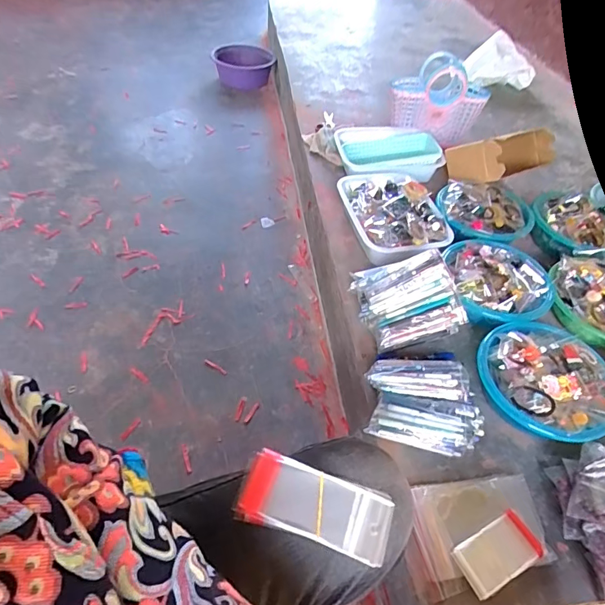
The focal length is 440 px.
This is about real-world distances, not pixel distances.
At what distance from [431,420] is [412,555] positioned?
0.627 ft

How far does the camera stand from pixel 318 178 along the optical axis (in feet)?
3.998

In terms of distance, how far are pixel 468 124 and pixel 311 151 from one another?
0.463m

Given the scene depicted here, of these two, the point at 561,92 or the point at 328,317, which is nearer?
the point at 328,317

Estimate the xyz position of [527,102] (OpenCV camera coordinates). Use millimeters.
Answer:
(840, -745, 1638)

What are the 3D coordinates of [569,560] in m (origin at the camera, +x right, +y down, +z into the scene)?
(0.379, 0.367, 0.623)

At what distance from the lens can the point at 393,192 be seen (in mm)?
1027

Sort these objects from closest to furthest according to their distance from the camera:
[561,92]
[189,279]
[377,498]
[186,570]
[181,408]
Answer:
[186,570]
[377,498]
[181,408]
[189,279]
[561,92]

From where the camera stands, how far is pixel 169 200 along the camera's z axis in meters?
1.383

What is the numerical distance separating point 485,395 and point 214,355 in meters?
0.591

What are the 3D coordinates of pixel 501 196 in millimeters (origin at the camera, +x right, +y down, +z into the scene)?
(473, -253, 1044)

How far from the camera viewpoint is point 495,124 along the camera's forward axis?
4.698 feet

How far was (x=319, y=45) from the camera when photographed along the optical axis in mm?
1732

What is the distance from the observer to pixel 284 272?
121.9 cm

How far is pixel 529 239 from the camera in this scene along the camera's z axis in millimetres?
1059

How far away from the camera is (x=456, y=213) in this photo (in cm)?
98.8

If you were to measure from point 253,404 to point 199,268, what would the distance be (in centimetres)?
43.1

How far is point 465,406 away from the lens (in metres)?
0.707

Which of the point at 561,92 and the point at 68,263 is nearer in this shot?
the point at 68,263

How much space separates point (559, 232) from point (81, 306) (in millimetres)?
1163

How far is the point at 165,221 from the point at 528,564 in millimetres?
1174

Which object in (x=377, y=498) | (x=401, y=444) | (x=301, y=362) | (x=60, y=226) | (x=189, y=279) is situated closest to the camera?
(x=377, y=498)

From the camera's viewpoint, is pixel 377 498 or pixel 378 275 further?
pixel 378 275
